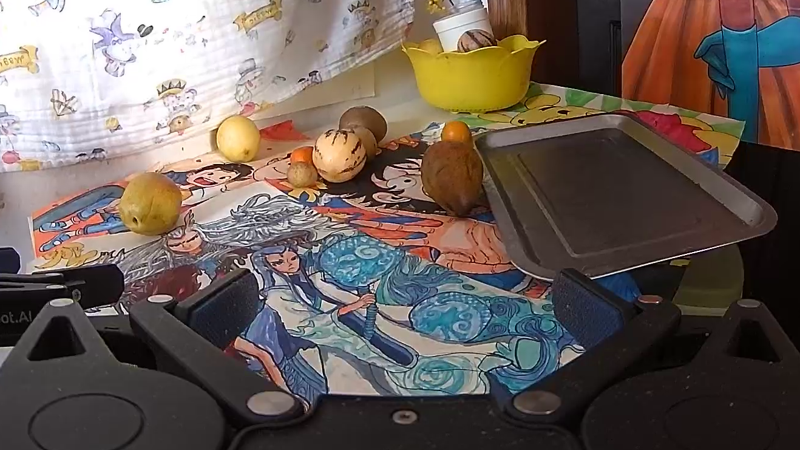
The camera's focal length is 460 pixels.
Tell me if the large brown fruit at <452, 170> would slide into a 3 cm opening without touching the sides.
No
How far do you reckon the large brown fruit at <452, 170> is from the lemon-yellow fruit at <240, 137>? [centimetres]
28 cm
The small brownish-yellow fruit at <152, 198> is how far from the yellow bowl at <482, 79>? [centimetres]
45 cm
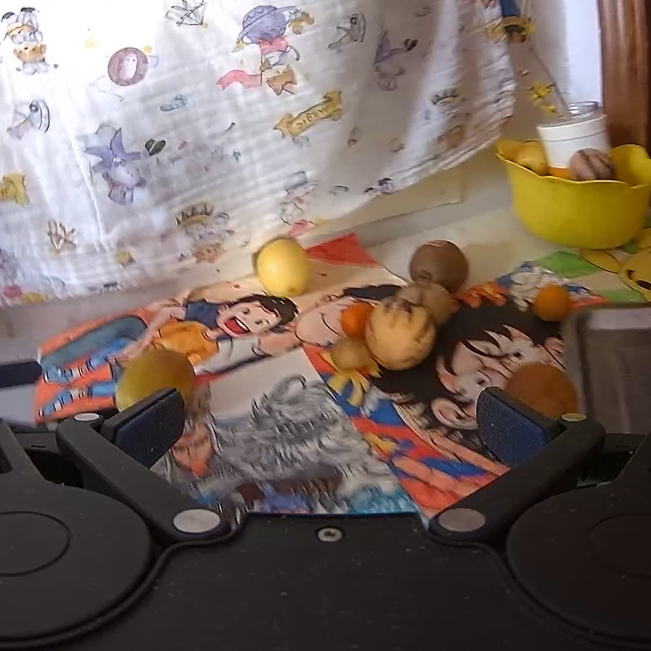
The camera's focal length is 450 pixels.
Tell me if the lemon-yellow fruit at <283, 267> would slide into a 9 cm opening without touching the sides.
Yes
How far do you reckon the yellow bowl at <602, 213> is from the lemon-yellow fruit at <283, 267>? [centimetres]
34 cm
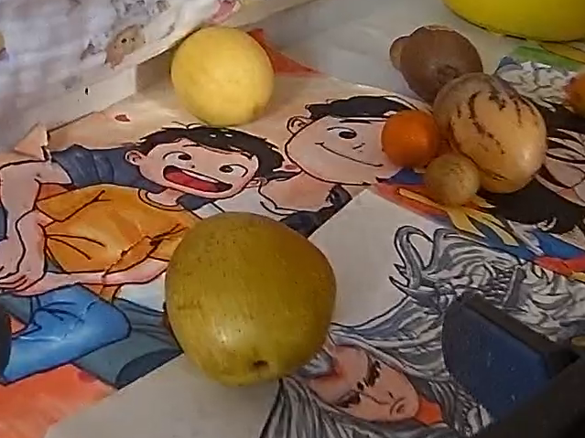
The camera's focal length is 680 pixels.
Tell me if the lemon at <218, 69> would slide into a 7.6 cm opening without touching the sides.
Yes
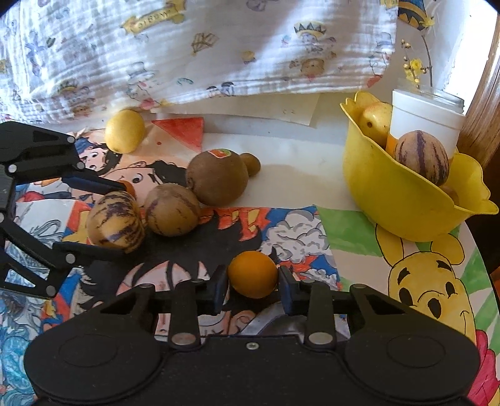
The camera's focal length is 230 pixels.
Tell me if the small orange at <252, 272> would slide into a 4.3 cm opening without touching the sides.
Yes
